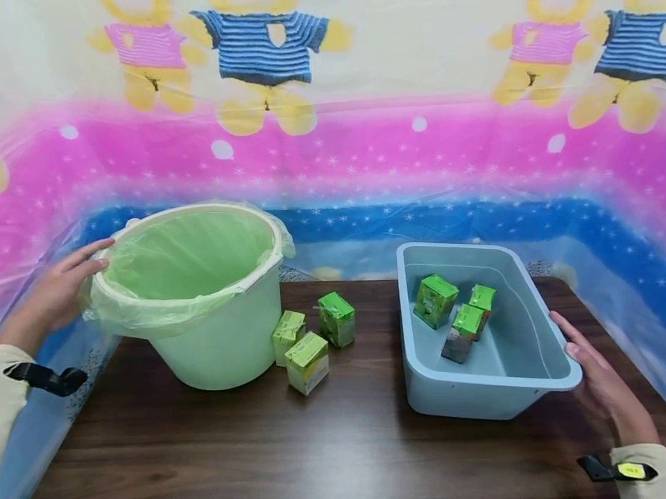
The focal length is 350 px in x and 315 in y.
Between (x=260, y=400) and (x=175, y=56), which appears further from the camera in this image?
(x=260, y=400)

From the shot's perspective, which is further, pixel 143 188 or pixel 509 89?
pixel 143 188

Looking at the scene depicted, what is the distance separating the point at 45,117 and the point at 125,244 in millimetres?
261

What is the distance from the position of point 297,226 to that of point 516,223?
486mm

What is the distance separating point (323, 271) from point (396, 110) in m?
0.42

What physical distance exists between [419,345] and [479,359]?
0.376ft

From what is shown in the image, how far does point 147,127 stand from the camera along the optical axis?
24.26 inches

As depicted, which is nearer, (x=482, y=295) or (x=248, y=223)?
(x=248, y=223)

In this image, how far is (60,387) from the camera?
1.232 feet

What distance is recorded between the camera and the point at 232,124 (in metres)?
0.60

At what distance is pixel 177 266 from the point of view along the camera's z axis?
63.3 cm

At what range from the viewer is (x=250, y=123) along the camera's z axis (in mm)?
599

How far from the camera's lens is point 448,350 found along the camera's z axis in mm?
648

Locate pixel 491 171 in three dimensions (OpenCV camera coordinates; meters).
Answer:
(0.321, -0.175, 0.709)

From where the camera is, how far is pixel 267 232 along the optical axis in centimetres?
57.4

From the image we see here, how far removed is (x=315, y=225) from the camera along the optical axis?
2.459 feet

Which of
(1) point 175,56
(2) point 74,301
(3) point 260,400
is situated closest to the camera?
(2) point 74,301

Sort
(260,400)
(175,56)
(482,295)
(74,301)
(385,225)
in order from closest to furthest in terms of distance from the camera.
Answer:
(74,301) → (175,56) → (260,400) → (482,295) → (385,225)

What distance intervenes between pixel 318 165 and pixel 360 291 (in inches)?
13.77

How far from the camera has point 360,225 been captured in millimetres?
763

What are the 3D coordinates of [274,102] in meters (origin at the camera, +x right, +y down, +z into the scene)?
(-0.098, -0.273, 0.582)

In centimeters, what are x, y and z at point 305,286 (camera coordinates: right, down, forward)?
(-6.6, 9.9, 83.6)

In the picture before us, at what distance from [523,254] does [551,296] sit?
140mm
